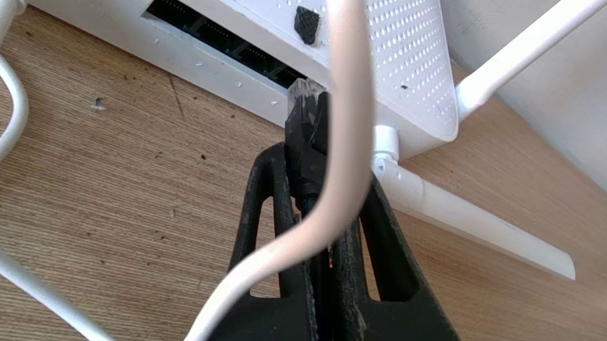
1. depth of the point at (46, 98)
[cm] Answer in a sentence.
In this image, the depth of the point at (46, 98) is roughly 11.5 centimeters.
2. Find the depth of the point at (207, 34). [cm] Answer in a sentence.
The camera is separated from the point at (207, 34) by 13.2 centimeters.
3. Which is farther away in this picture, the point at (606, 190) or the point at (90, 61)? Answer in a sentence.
In this photo, of the point at (606, 190) and the point at (90, 61), the more distant one is the point at (606, 190).
